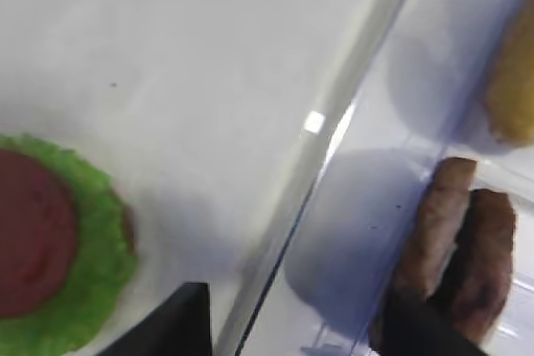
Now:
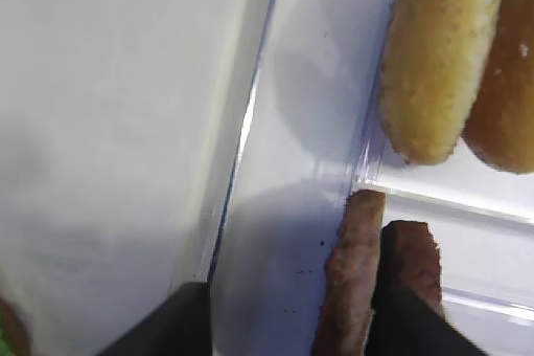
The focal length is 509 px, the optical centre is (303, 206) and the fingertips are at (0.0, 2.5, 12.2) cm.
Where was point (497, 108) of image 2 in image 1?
out of view
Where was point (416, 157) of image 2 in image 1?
[511, 135]
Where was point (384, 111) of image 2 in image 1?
[491, 93]
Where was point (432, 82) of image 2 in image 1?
out of view
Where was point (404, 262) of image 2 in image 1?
[484, 218]
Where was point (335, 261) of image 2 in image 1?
[432, 199]
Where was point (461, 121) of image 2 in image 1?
out of view
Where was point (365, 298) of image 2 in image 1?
[451, 233]
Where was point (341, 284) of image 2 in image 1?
[433, 218]
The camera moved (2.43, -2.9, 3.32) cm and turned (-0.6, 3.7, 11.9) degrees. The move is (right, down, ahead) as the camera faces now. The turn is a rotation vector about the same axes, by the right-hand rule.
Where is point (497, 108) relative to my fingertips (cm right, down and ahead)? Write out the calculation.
Match in image 1: out of view, so can't triangulate
Depth by eye ≈ 17.0 cm
Right of the camera = (x − centre x) × depth ÷ focal length = (497 − 303) × 17.0 ÷ 509 = 6.5 cm
Down from the camera = (y − centre y) × depth ÷ focal length = (108 − 206) × 17.0 ÷ 509 = -3.3 cm
From the fingertips = (right, down, depth) − fingertips = (6.5, -3.3, 17.0) − (0.0, 2.5, 12.2) = (6.5, -5.8, 4.8) cm
Between the fingers? no
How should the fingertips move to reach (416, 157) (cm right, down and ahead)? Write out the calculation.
Match in image 1: (511, 135)
Lens distortion: small
With the camera's turn undone = (511, 135) rotated by (0.6, -3.7, -11.9) degrees = (455, 94)
Parallax in y = 94 − 157 = -63 px
Pixels from centre = 94 − 206 = -112 px
Depth = (focal length × move down − pixels from centre × move ahead) ÷ parallax = (509 × (-2.9) − (-112) × 3.32) ÷ (-63) = (-1476.1 − (-371.84)) ÷ (-63) = -1104.26 ÷ (-63) = 17.5 cm
Right of the camera = (x − centre x) × depth ÷ focal length = (416 − 303) × 17.5 ÷ 509 = 3.9 cm
Down from the camera = (y − centre y) × depth ÷ focal length = (157 − 206) × 17.5 ÷ 509 = -1.7 cm
From the fingertips = (right, down, depth) − fingertips = (3.9, -1.7, 17.5) − (0.0, 2.5, 12.2) = (3.9, -4.2, 5.3) cm
Between the fingers? no
